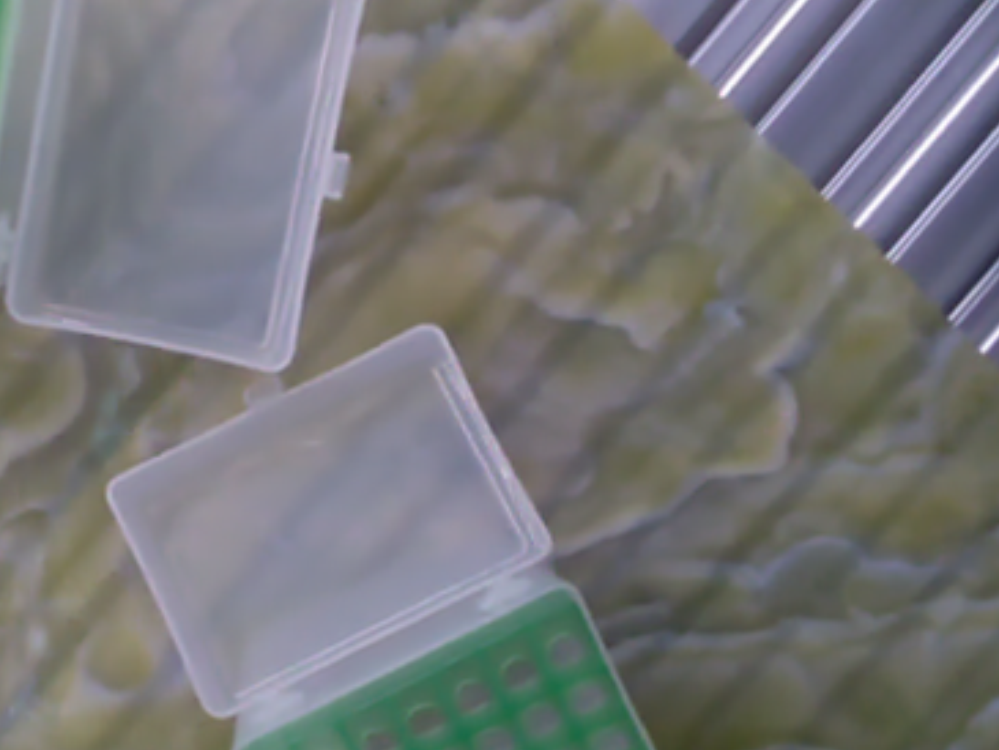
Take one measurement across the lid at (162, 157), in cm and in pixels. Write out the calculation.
Real span ≈ 9.1 cm
Edges: (33, 134), (337, 188)
Span in pixels = √((337 - 33)² + (188 - 134)²) = 309 px
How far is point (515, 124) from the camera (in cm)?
50.0
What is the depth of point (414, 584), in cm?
52.9
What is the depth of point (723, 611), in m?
0.545
